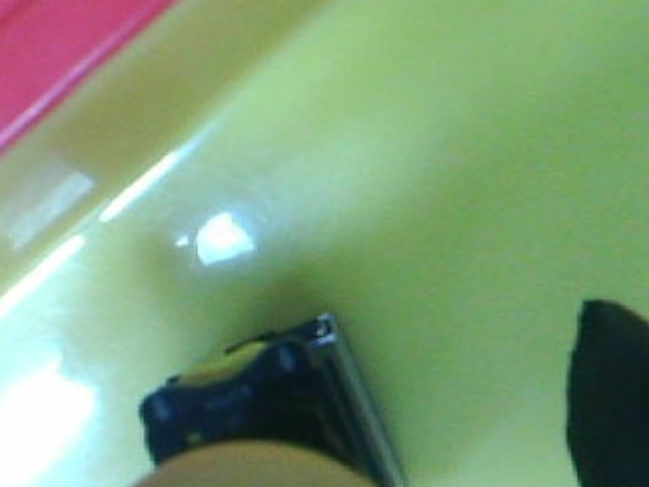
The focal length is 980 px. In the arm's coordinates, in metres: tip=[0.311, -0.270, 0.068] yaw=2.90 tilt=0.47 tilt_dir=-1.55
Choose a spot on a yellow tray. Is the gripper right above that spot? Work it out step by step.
Yellow tray: pixel (552, 54)
Spot straight below the gripper: (266, 386)
Gap right in the picture ≈ 0.043 m
Gap up in the picture ≈ 0.046 m
Picture right, in the arm's axes = (cos(yaw), sin(yaw)) = (cos(2.90), sin(2.90)) = (-0.971, 0.239)
Picture up, in the arm's axes = (-sin(yaw), cos(yaw)) = (-0.239, -0.971)
Move = gap right × picture right + gap up × picture up = 0.043 × (-0.971, 0.239) + 0.046 × (-0.239, -0.971) = (-0.053, -0.034) m
Target = tip + move = (0.311, -0.270) + (-0.053, -0.034) = (0.258, -0.304) m
Distance to move = √((-0.053)² + (-0.034)²) = 0.063 m
Lined up (within 0.02 m)? 0.063 ≥ 0.02, so no
